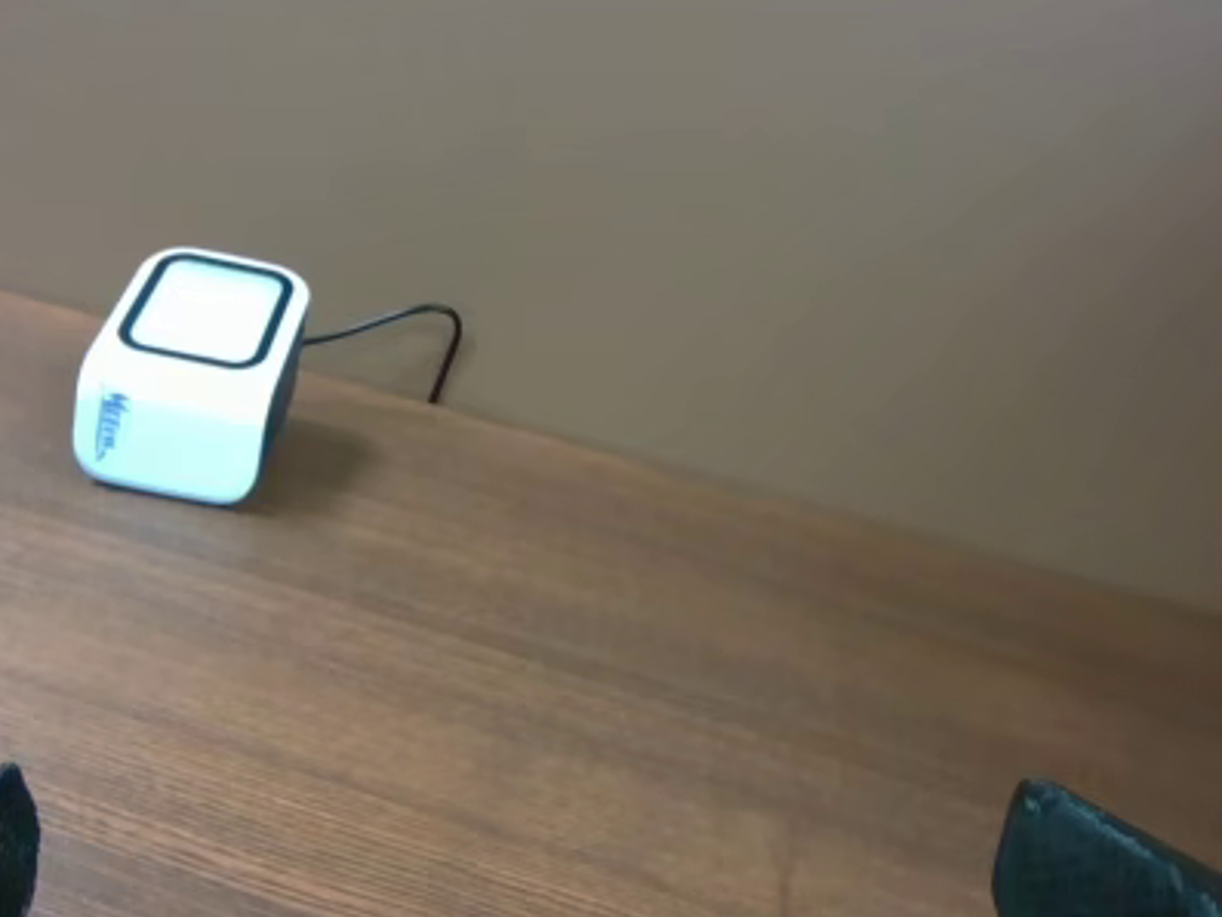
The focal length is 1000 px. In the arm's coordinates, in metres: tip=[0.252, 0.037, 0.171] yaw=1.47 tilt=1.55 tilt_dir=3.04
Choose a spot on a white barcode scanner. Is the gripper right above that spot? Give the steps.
White barcode scanner: pixel (195, 352)
Spot straight below the gripper: below the picture
Offset right in the picture ≈ -0.134 m
Offset up in the picture ≈ 0.375 m
Picture right, in the arm's axes = (cos(yaw), sin(yaw)) = (cos(1.47), sin(1.47)) = (0.101, 0.995)
Picture up, in the arm's axes = (-sin(yaw), cos(yaw)) = (-0.995, 0.101)
Move = offset right × picture right + offset up × picture up = -0.134 × (0.101, 0.995) + 0.375 × (-0.995, 0.101) = (-0.387, -0.095) m
Goal = tip + move = (0.252, 0.037) + (-0.387, -0.095) = (-0.135, -0.058) m
Distance to move = √((-0.387)² + (-0.095)²) = 0.398 m
Lined up (within 0.02 m)? 0.398 ≥ 0.02, so no
